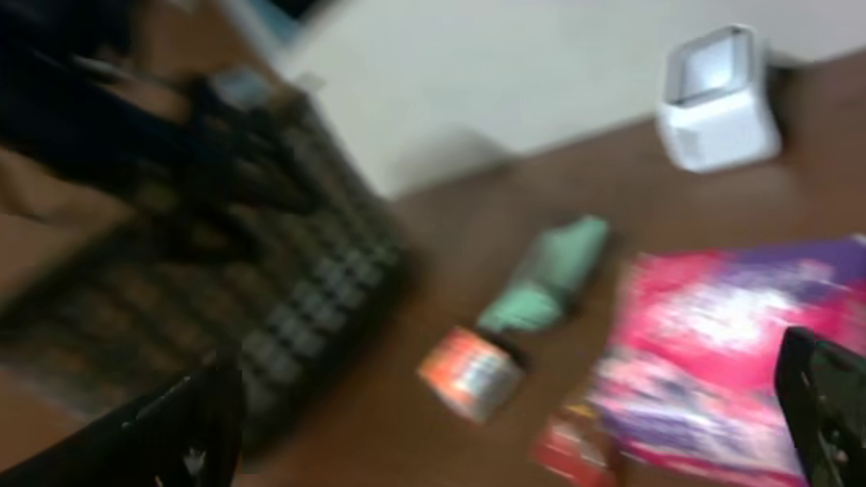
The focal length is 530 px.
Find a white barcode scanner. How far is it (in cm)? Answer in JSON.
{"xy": [717, 124], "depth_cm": 45.9}
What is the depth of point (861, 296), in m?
0.239
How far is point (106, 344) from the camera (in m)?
0.447
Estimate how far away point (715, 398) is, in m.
0.231
